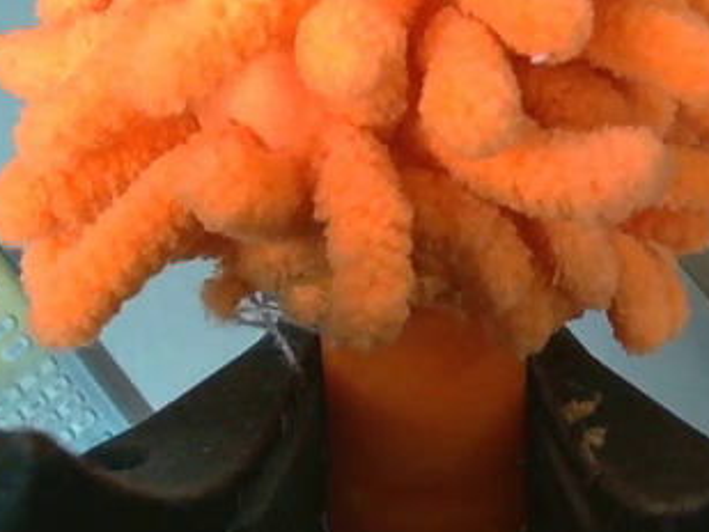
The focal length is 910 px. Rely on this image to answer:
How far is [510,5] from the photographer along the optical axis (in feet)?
0.252

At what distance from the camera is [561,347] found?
0.377 feet

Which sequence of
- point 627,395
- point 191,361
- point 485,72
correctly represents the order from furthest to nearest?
1. point 191,361
2. point 627,395
3. point 485,72

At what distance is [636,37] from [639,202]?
17 millimetres

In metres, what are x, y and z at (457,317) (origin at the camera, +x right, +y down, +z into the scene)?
(0.011, 0.006, 0.099)

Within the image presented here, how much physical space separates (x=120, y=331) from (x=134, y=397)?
0.093 ft

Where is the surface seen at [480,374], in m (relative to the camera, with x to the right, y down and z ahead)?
(0.014, 0.012, 0.101)

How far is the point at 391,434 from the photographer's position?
10.2 cm

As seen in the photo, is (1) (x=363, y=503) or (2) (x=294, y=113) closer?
(2) (x=294, y=113)

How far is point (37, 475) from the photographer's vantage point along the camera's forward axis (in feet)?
0.120

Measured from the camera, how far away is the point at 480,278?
0.294 feet

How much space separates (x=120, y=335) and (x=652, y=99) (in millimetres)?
328

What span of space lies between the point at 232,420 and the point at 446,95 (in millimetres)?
39

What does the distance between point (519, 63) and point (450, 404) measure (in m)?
0.038

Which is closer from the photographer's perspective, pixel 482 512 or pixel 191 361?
pixel 482 512

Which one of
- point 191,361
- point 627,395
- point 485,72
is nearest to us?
point 485,72

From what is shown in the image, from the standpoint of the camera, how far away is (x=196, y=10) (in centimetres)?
7.7

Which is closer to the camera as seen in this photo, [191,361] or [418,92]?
[418,92]

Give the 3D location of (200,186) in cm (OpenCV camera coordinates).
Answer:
(-1.3, -0.7, 8.0)

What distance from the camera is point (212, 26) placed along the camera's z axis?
76 mm

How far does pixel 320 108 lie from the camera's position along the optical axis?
8.2 centimetres

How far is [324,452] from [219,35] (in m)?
0.043

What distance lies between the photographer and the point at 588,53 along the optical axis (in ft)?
0.284
